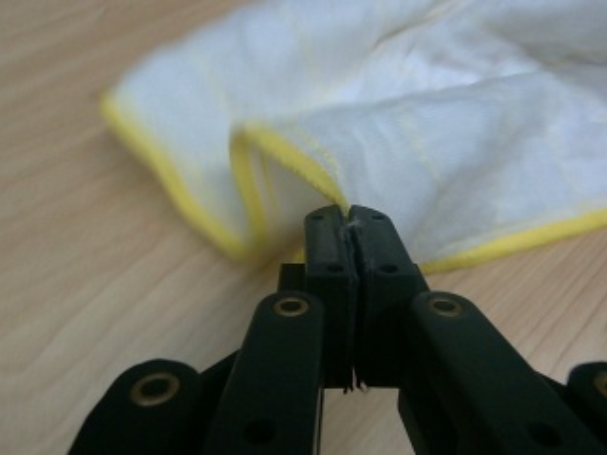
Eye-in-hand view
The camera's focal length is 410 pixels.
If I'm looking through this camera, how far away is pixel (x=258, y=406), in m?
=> About 0.052 metres.
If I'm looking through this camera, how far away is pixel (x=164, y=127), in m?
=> About 0.176 metres.
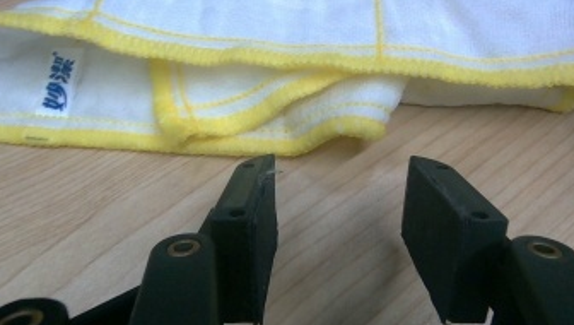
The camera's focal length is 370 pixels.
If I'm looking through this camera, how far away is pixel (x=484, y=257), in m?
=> About 0.067 metres.
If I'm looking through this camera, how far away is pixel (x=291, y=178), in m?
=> About 0.125 metres.
